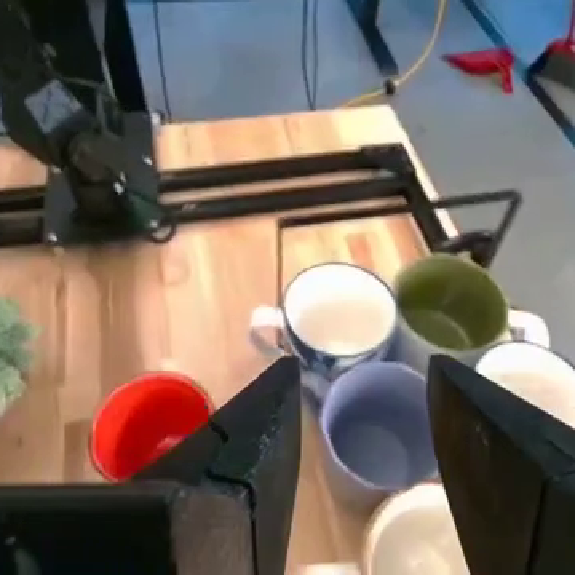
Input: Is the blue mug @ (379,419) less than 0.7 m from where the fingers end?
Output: Yes
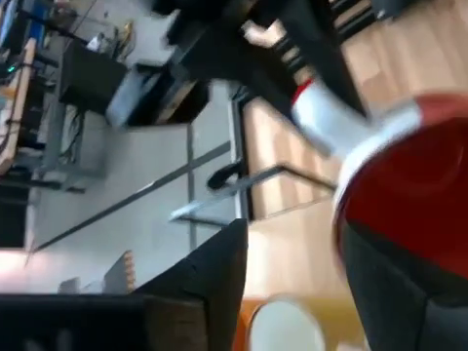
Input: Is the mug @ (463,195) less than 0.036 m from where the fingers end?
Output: No
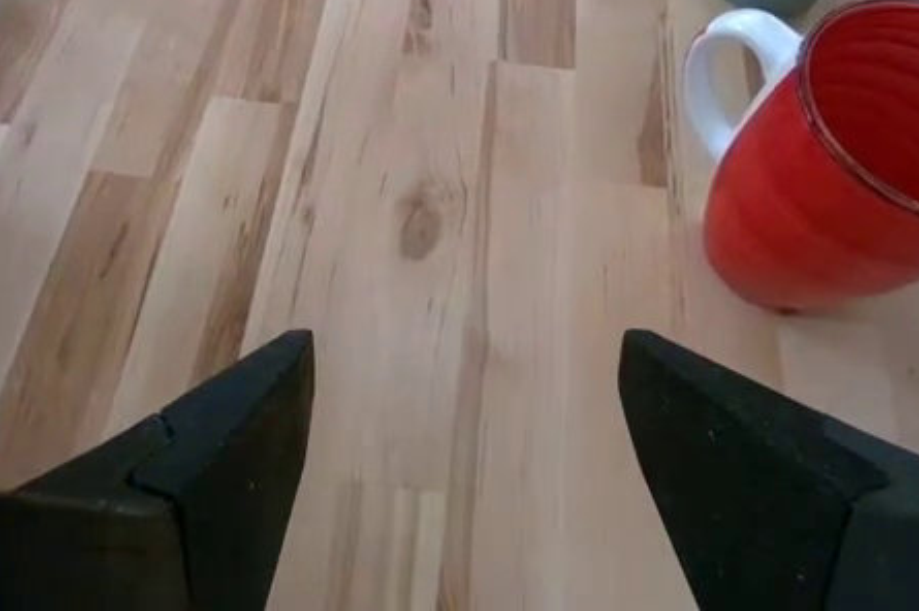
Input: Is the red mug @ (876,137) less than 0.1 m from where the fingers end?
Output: No
